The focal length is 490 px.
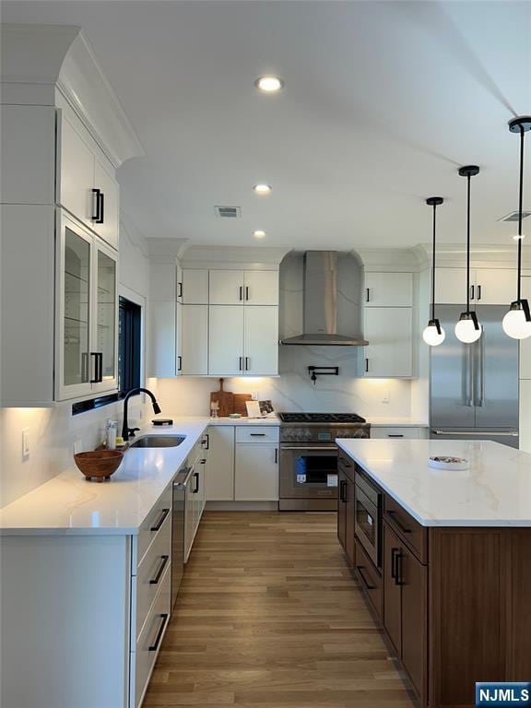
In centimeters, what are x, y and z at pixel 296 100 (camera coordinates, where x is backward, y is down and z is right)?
(-213, -110, 13)

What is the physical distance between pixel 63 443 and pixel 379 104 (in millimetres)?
2252

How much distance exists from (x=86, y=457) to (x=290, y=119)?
6.20 feet

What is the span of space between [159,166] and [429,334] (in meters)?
2.04

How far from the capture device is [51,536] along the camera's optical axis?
5.82ft

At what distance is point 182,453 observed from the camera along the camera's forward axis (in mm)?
3172

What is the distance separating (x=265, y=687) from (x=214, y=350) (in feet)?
10.8

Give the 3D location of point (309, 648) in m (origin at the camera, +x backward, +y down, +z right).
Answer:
(-2.59, 1.54, 0.23)

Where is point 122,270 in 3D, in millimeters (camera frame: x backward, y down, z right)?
(-3742, -632, -1086)

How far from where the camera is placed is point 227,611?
296 cm

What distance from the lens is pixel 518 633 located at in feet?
6.29

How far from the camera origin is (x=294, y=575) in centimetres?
347

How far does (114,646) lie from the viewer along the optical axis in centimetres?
177

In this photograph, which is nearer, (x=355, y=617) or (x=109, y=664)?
(x=109, y=664)

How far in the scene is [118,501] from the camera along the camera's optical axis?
2064mm

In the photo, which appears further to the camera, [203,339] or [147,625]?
[203,339]

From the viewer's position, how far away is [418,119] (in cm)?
230

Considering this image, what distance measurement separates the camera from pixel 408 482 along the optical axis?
2467 millimetres

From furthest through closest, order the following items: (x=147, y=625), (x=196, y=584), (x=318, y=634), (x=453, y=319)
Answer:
(x=453, y=319) > (x=196, y=584) > (x=318, y=634) > (x=147, y=625)

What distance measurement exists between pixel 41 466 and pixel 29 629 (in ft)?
2.45

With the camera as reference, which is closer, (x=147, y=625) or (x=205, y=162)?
(x=147, y=625)

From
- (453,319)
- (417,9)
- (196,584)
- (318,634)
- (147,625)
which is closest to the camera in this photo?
(417,9)

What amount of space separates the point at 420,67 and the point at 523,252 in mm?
3642
